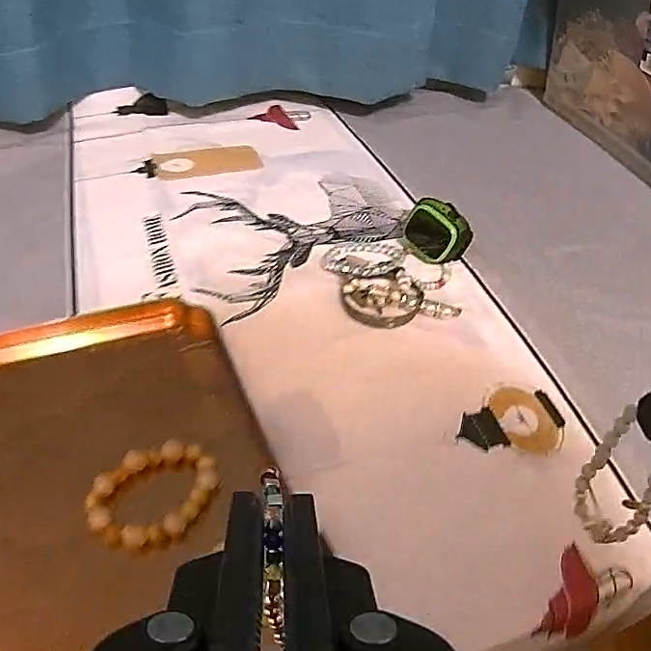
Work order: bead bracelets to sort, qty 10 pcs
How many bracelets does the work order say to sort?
10 pcs

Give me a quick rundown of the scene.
A gripper is holding a strand of colourful beads at the edge of a shiny copper-coloured tray, which has an orange beaded bracelet on it. A white printed cloth with a deer design runs across a grey surface, with more bracelets and a green-rimmed watch on it. Blue fabric hangs along the back.

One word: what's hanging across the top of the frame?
Curtain

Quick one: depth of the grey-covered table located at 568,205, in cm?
57.7

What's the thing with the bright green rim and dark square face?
A green watch

